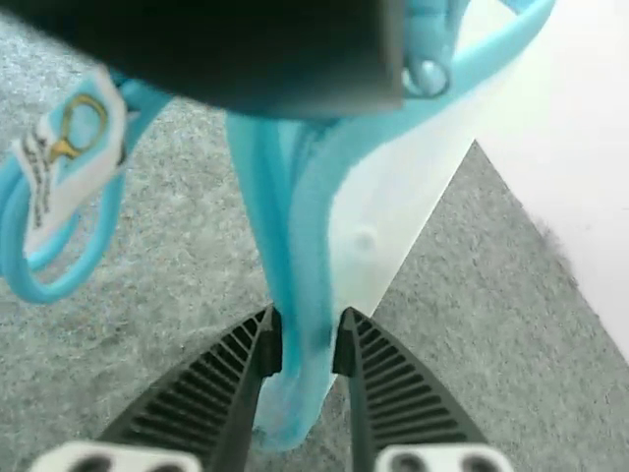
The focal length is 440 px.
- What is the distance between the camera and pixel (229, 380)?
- Maybe 3.8 in.
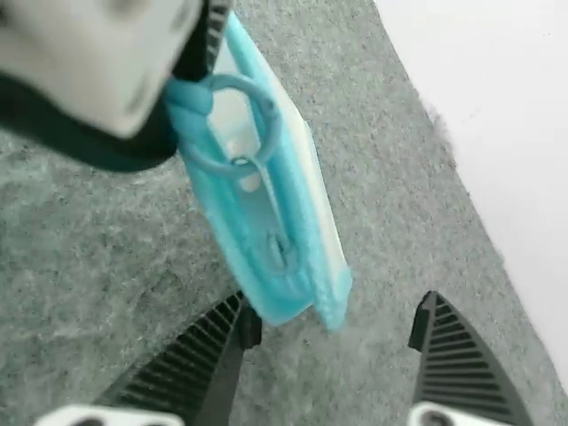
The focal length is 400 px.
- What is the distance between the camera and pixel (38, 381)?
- Maybe 7.2 in.
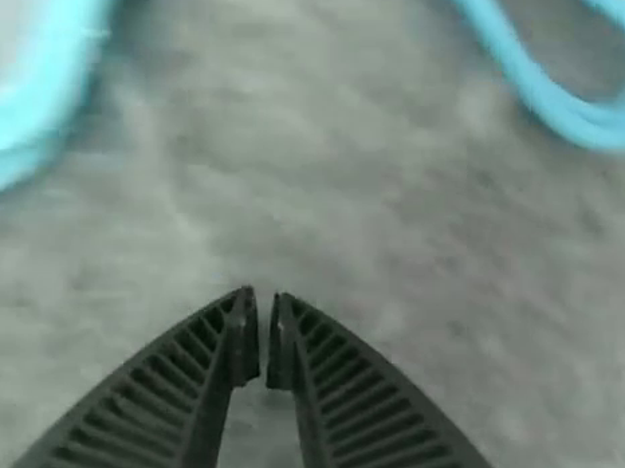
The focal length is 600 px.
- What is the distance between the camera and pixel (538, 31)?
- Maybe 6.0 in.
